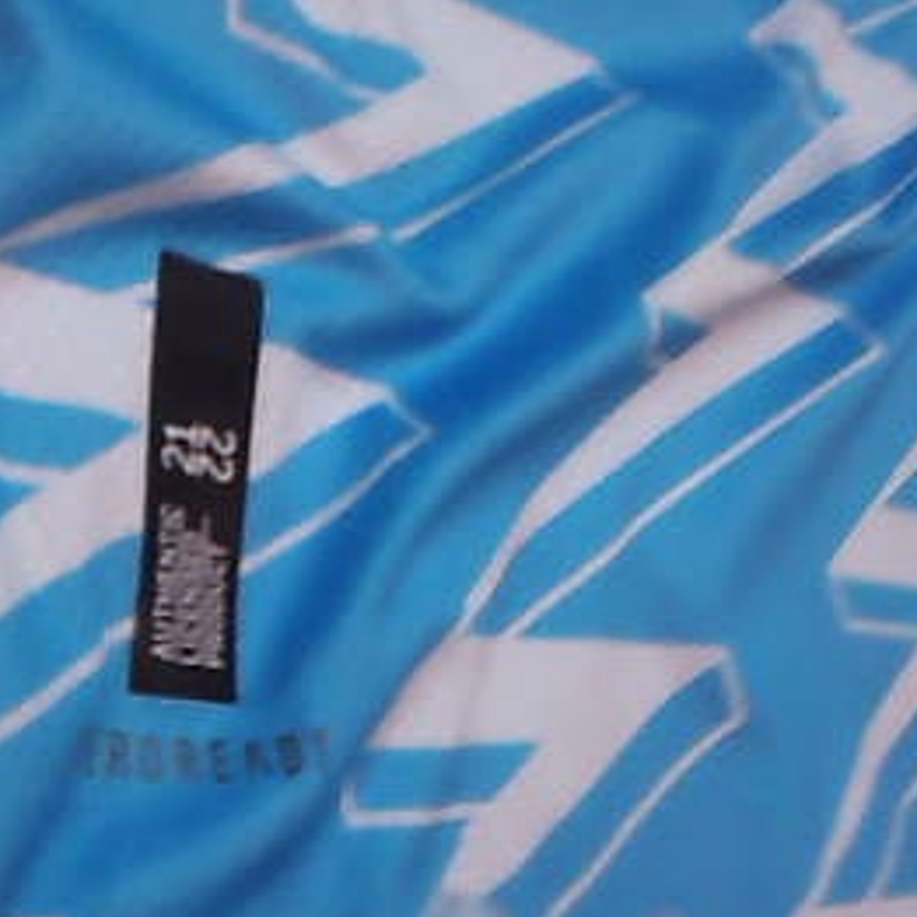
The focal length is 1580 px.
> what is distance of the soccer jersey to the camera
(Unit: meters) Leave out the unit.
0.245
> how far is the soccer jersey at (x=572, y=386) from the black label at (x=204, y=309) in real life
(Unit: meters) Leave out the unit.
0.073
> What's the physical length of the black label? (Unit: meters) Leave out the unit.
0.054
